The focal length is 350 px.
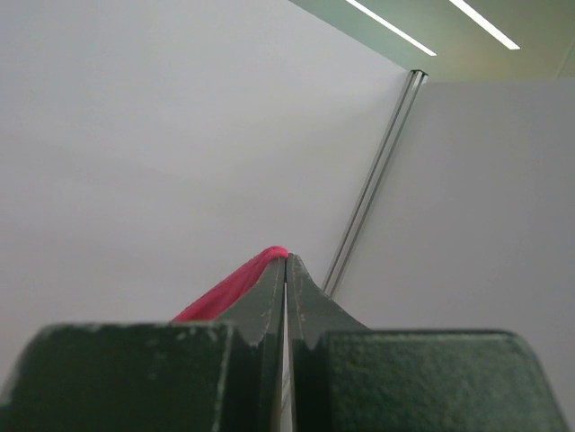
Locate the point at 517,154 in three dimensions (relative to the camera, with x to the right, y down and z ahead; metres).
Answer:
(0.383, -0.111, 0.581)

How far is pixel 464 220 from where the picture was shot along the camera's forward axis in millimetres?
634

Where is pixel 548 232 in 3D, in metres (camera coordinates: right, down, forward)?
(0.392, 0.018, 0.523)

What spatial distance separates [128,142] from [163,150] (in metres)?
0.059

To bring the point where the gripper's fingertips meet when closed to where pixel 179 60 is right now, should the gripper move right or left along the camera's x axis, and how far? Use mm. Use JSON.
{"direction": "left", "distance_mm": 185}

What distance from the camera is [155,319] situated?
72.7 centimetres

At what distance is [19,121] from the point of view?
0.531 meters

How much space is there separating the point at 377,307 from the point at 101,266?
0.560 meters

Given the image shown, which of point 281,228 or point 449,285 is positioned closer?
point 449,285

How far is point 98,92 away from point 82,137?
78mm

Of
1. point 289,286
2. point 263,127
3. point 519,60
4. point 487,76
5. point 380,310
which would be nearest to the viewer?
point 289,286

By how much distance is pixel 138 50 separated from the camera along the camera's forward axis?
56.4 cm

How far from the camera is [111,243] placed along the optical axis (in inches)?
25.29

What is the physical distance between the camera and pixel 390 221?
0.776 metres

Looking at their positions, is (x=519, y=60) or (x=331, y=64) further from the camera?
(x=519, y=60)

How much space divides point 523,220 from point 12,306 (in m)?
0.875

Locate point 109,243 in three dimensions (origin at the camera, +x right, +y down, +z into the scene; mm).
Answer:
(-330, 42, 641)

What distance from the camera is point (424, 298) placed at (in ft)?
2.188

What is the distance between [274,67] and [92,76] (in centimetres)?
31.0

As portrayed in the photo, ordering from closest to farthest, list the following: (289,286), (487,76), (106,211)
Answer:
(289,286) < (106,211) < (487,76)

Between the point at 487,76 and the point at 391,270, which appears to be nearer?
the point at 391,270

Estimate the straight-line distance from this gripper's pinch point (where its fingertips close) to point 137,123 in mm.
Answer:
549

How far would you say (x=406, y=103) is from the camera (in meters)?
0.780

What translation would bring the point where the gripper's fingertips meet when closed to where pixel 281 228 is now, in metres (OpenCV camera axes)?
(-0.014, -0.001, 0.629)

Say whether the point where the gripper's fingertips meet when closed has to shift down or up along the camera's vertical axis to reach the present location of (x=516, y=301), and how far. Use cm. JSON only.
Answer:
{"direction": "down", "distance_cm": 10.6}

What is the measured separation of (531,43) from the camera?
1.866 meters

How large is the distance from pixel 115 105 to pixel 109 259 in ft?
0.909
